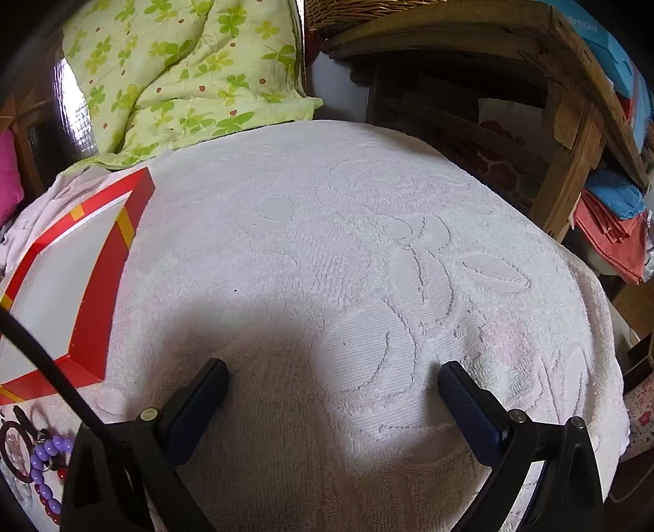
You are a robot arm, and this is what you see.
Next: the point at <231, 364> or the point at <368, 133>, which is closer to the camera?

the point at <231, 364>

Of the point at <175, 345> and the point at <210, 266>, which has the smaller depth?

the point at <175, 345>

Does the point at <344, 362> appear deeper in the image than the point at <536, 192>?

no

